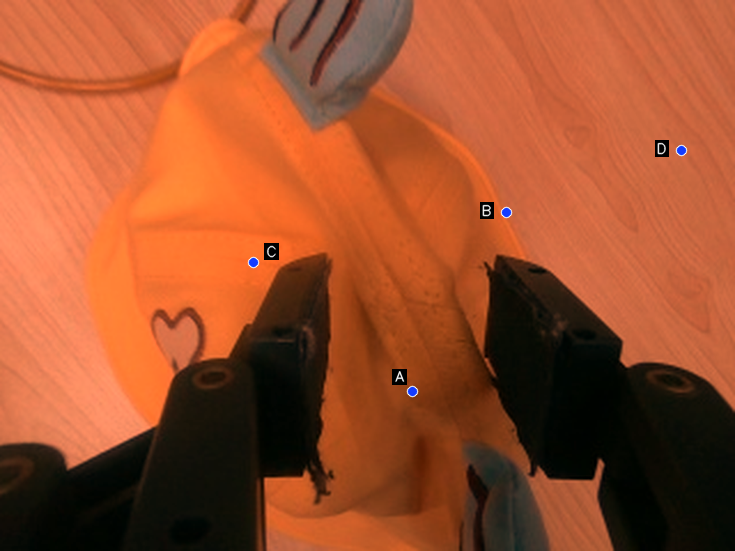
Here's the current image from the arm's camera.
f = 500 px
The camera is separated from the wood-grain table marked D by 27.5 cm.
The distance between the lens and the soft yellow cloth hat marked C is 11.7 cm.
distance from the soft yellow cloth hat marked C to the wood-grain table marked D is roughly 26.2 cm
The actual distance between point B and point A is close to 18.1 cm.
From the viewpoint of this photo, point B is 25.1 cm away.
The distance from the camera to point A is 8.9 cm.
